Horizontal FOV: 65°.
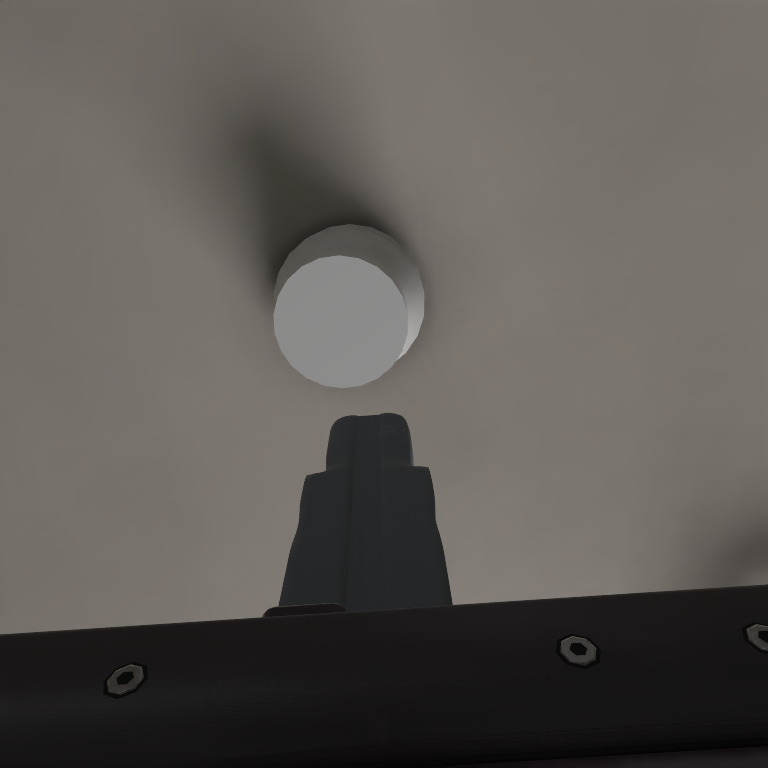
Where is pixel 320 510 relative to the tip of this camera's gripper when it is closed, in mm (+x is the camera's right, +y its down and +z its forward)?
(-9, 8, -45)

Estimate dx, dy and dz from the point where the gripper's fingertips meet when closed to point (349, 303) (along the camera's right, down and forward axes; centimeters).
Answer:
(-1.0, -4.8, 6.5)

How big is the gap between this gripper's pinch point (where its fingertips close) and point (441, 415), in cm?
14.1

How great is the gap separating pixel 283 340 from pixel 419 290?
6.7 cm

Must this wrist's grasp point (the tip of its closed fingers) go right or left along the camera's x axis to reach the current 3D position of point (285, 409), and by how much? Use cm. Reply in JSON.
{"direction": "left", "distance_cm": 4.6}

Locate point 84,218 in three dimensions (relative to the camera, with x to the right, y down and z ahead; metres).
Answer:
(-0.137, -0.076, 0.275)

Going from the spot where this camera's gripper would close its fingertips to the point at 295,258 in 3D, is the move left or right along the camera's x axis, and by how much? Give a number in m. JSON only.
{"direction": "left", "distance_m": 0.035}

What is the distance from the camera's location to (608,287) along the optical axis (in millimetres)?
279

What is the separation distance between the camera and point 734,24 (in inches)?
9.61

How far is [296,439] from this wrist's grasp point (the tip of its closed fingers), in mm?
150

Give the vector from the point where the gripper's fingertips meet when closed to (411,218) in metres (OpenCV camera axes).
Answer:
(0.016, -0.092, 0.108)

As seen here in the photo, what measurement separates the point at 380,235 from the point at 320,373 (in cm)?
6.8

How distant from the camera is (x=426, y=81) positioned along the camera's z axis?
0.831 ft

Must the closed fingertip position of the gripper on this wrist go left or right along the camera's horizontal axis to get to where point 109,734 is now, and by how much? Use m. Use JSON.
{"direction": "left", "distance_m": 0.024}

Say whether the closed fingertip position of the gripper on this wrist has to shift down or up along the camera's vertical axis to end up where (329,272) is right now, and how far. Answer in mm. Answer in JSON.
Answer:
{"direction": "up", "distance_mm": 59}

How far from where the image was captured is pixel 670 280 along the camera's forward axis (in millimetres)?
277

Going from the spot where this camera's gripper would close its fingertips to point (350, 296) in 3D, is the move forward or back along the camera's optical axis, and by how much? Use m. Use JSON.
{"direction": "forward", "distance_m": 0.065}

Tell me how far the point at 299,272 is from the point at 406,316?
1.72 inches

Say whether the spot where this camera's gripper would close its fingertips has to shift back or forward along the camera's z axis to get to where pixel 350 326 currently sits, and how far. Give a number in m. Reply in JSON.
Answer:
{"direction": "forward", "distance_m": 0.068}

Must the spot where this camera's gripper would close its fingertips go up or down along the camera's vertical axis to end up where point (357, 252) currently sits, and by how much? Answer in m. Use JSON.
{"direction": "up", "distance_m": 0.070}
